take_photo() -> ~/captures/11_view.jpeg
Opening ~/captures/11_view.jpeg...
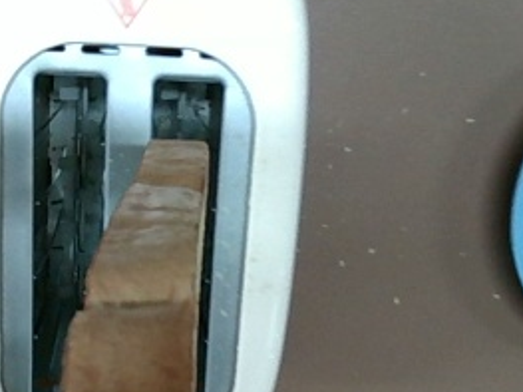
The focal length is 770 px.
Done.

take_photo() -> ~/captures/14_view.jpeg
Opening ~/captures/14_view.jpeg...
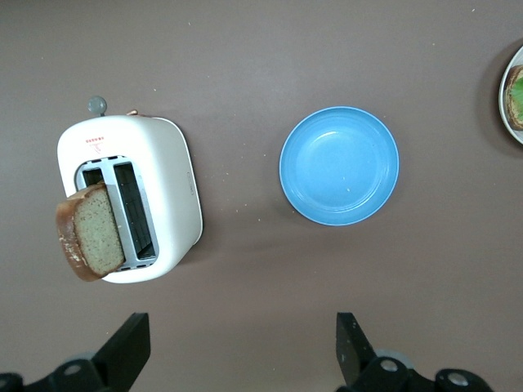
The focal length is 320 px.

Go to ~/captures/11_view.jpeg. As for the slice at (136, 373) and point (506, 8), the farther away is point (506, 8).
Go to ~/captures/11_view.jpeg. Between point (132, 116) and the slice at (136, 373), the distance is 16.1 cm.
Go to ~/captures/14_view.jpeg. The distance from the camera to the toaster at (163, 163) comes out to 42.0 cm.
